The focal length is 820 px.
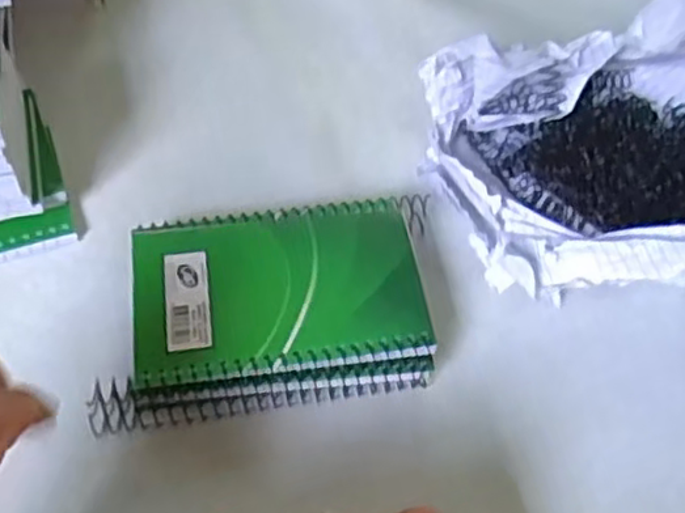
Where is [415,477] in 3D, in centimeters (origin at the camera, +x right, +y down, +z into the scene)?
(3.2, 9.4, 35.9)

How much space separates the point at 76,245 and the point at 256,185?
0.098 meters

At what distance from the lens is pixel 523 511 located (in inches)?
13.95

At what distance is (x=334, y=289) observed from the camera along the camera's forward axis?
0.379 meters

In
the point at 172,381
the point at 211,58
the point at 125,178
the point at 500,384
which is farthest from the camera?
the point at 211,58

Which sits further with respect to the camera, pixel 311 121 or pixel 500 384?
pixel 311 121

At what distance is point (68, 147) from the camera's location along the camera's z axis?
0.457 m

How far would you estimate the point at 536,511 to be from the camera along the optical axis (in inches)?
14.02

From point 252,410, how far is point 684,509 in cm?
19.5

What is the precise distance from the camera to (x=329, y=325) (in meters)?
0.369

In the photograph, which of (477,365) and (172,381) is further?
(477,365)

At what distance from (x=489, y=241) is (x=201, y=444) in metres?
0.172

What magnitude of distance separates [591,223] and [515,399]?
0.104 metres

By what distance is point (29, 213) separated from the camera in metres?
0.408

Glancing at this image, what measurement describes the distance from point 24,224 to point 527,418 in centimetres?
26.4

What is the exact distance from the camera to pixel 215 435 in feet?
1.206

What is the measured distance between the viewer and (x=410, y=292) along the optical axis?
15.01 inches

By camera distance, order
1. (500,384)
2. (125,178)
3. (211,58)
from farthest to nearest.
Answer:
(211,58) > (125,178) > (500,384)

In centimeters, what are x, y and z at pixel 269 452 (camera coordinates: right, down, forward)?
(-3.1, 8.3, 36.2)

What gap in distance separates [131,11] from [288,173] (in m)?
0.167

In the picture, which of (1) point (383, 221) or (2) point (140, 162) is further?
(2) point (140, 162)

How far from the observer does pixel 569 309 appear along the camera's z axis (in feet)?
1.360

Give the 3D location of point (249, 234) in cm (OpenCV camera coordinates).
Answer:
(-4.4, -1.1, 40.0)
